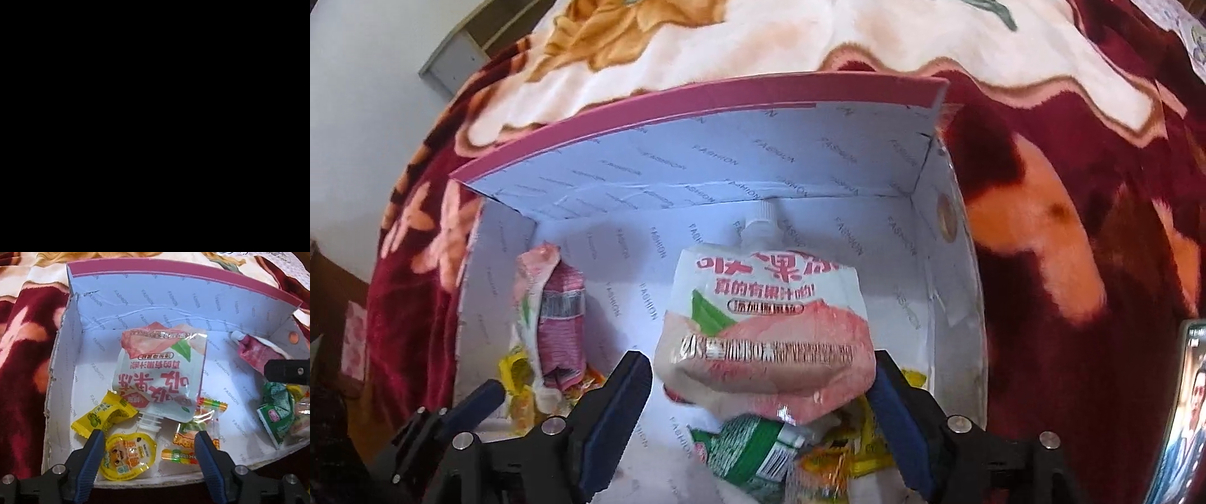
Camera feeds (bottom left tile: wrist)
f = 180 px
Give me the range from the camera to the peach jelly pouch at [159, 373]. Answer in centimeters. 13.2
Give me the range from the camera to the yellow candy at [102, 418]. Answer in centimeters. 13.2
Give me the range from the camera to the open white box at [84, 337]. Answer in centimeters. 19.4
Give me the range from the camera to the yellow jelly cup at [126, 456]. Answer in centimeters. 12.0
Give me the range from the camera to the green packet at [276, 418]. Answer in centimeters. 14.2
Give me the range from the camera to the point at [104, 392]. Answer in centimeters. 16.3
